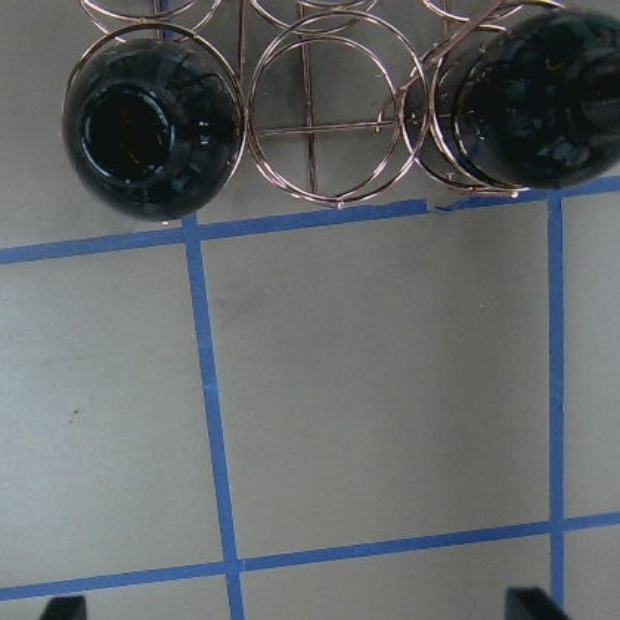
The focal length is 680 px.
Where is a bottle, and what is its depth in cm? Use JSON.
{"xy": [154, 117], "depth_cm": 18.2}
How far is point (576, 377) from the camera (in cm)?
47.1
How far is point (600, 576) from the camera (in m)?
0.506
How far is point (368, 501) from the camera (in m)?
0.486
